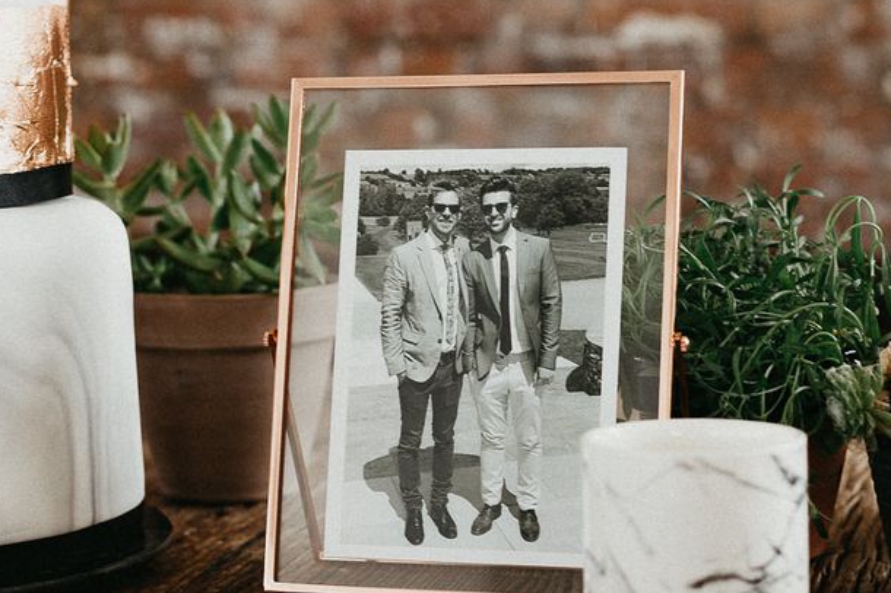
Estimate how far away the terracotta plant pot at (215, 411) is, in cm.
88.7
